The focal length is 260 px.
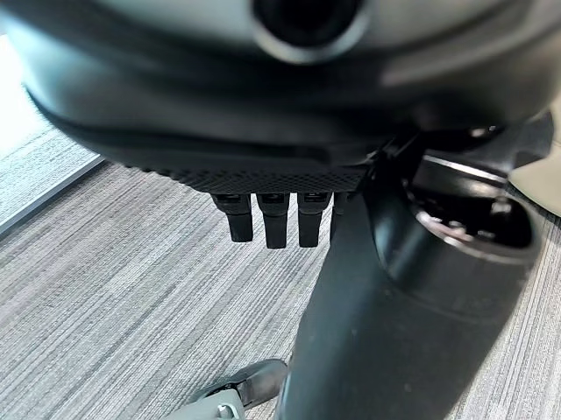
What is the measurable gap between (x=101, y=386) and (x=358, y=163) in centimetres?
65.7

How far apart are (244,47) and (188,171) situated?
0.120 ft

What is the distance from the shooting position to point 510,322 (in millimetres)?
649

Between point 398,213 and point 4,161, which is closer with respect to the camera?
point 398,213

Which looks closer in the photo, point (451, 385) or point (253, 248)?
point (451, 385)

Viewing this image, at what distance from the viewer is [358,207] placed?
0.225 ft

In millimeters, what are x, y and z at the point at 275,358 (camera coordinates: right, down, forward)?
(-37, 287, 552)

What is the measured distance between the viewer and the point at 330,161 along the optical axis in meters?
0.064

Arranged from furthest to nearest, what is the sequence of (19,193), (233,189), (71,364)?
(19,193) → (71,364) → (233,189)

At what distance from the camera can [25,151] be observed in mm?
657

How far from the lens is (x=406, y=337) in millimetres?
60

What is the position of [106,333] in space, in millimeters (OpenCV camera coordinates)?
(-367, 223, 521)

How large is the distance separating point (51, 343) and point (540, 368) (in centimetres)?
107.6

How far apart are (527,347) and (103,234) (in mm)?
1022

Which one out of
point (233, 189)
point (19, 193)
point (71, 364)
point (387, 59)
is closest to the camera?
point (387, 59)

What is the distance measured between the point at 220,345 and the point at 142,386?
0.155 m

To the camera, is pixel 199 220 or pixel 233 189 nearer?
pixel 233 189

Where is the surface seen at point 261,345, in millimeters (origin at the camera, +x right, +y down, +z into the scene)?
(-67, 264, 560)

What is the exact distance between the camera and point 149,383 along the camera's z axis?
508 mm

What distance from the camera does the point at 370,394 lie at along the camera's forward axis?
6.7 cm

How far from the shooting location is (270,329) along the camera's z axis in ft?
1.882

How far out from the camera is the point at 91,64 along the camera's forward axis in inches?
1.91

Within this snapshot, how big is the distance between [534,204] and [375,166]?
39.96 inches
